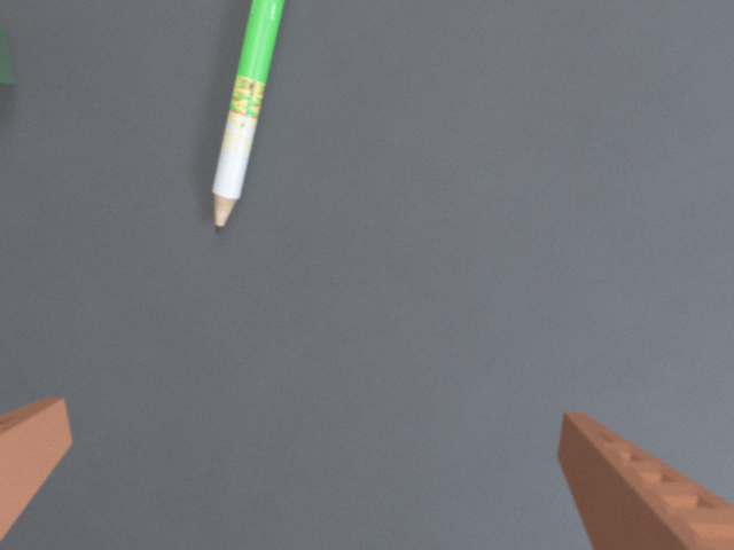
Operator: I'd like the distance from the camera to the marker @ (246, 104). In centimeters, please. Digits only.
Robot: 20.2
Operator: What's the distance from my viewpoint to point (2, 111)? In centimeters, please. Digits only.
Robot: 22.1
Operator: Quick one: point (420, 495) or point (615, 73), which is farther out from the camera?
Robot: point (420, 495)
